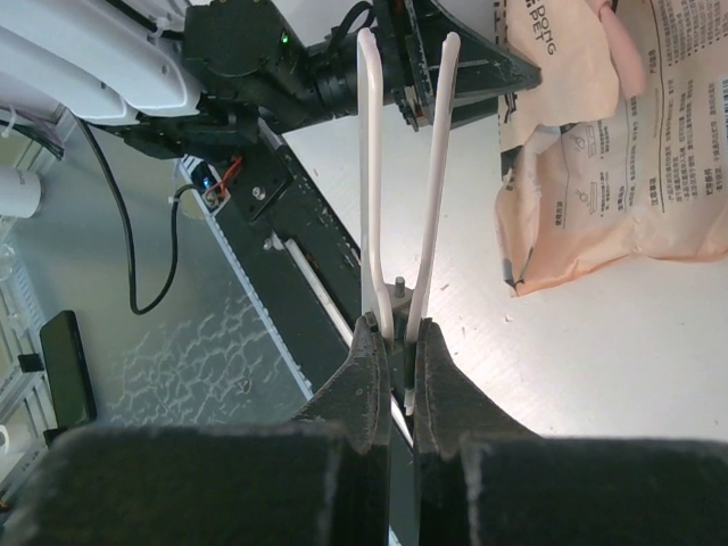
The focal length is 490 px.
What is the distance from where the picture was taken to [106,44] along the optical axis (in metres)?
0.29

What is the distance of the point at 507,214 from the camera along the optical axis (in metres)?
0.34

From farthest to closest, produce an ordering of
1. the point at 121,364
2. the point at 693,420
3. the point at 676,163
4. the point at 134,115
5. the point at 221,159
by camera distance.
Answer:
the point at 121,364, the point at 221,159, the point at 134,115, the point at 693,420, the point at 676,163

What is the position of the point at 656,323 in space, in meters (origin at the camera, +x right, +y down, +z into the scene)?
(0.202, 0.035, 0.320)

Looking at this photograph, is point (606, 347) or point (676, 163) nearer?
point (676, 163)

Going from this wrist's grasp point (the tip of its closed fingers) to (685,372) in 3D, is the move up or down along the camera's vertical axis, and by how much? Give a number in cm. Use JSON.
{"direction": "down", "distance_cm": 5.0}

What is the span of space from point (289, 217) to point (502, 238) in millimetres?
240

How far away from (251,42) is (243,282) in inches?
11.24

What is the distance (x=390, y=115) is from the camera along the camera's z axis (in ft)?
1.47

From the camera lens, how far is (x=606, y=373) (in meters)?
0.34

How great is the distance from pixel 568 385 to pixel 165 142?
39.1 cm

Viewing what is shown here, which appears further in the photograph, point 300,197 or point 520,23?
point 300,197

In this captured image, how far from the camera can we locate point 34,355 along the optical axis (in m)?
0.74

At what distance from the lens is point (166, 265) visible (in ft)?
1.98

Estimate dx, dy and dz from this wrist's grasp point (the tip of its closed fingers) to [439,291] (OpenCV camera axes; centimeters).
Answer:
(5.2, -0.1, 26.3)

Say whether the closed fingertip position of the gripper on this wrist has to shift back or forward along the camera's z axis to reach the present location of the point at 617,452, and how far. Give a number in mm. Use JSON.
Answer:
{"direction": "back", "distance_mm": 118}

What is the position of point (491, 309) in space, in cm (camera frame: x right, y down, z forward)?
(10.3, 3.0, 38.5)

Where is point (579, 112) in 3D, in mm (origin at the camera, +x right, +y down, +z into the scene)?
(141, -105, 307)

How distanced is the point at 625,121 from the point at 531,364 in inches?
7.30

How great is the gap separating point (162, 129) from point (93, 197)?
13.64 inches

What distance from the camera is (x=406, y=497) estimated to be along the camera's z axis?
0.324ft

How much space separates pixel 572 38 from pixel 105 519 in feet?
1.15

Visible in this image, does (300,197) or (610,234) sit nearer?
(610,234)

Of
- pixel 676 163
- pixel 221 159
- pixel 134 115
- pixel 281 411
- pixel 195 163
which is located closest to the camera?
pixel 676 163

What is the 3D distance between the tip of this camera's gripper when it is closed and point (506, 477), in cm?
11.8

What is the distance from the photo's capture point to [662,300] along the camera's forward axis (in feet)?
1.04

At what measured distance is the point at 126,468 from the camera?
0.109 ft
